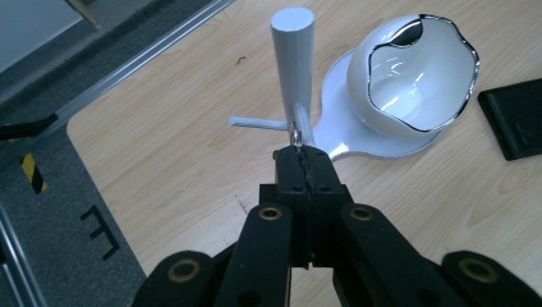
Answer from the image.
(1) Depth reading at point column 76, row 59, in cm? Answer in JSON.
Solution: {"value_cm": 117.4}
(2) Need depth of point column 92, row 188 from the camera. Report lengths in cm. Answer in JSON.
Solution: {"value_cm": 104.7}
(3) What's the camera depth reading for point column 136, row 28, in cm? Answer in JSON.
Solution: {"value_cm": 119.6}
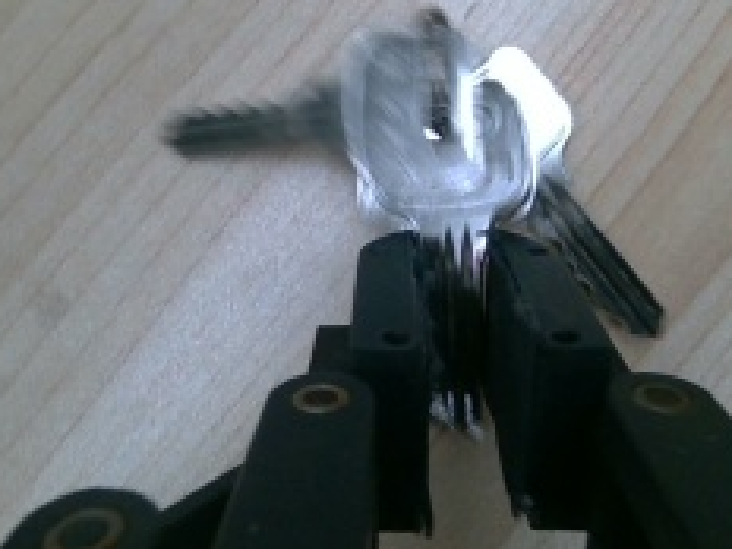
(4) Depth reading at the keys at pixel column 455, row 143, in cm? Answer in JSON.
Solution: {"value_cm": 9.3}
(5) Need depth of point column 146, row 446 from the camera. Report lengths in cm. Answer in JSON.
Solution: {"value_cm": 11.3}
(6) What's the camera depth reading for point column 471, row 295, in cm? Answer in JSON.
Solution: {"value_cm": 9.4}
